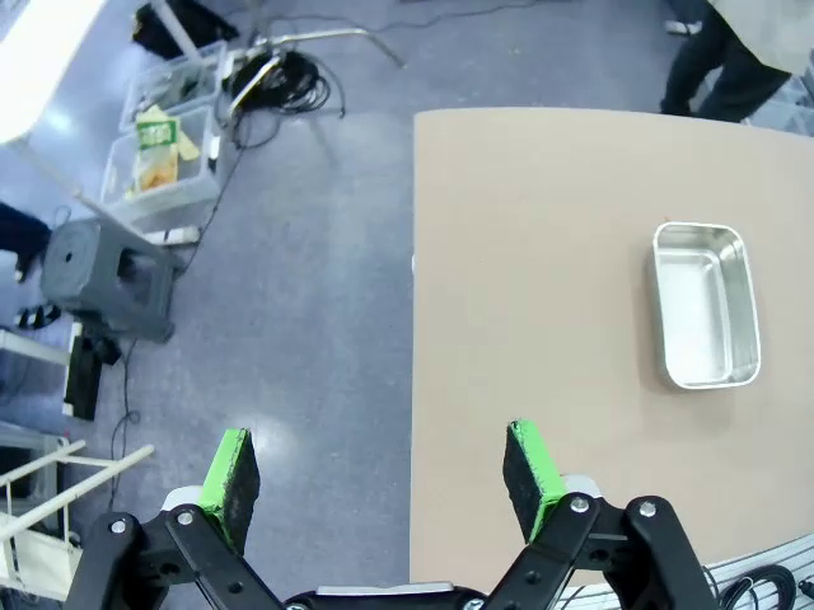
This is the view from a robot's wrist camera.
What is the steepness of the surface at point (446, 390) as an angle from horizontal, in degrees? 0
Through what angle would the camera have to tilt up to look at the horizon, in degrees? 73
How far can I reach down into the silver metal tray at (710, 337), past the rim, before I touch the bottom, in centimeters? 4.5
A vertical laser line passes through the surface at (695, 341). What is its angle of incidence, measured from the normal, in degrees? 1
